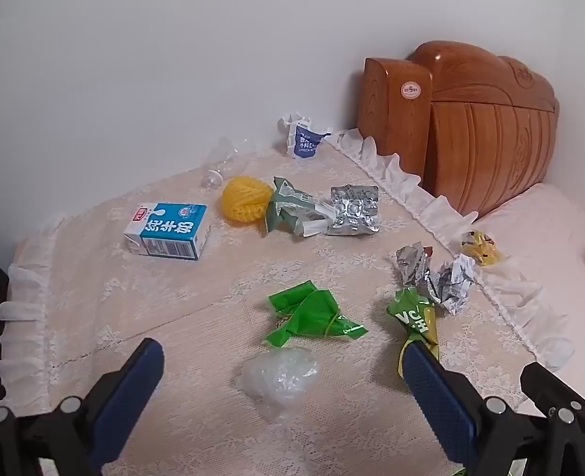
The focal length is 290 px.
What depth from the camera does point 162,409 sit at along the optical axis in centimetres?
23.0

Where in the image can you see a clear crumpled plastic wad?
(280, 381)

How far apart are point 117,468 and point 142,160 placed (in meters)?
0.465

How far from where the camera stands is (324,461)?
0.202 m

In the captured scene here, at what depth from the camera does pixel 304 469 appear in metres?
0.196

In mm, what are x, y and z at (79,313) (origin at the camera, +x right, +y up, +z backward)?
(-275, -92, -297)

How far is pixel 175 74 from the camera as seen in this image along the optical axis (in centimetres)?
39.8

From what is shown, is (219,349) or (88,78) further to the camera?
(88,78)

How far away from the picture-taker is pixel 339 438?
0.715 feet

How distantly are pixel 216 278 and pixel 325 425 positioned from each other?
21.1cm

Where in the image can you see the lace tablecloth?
(202, 454)

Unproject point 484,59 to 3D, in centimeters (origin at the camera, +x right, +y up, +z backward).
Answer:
(51.9, 49.8, -55.8)

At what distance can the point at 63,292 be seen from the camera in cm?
31.6

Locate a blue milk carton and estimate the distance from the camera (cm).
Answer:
(168, 231), 34.5 cm

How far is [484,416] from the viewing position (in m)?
0.058

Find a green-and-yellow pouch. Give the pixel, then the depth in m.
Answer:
[413,323], 0.267 m

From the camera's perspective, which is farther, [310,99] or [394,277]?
[310,99]

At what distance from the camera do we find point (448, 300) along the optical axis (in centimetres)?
28.6

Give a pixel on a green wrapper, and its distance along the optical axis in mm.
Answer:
(311, 313), 278 mm

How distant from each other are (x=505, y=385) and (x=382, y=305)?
186 millimetres

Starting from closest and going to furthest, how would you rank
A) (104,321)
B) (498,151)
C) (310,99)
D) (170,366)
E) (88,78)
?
(170,366) < (104,321) < (88,78) < (310,99) < (498,151)

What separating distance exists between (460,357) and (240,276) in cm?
27.9
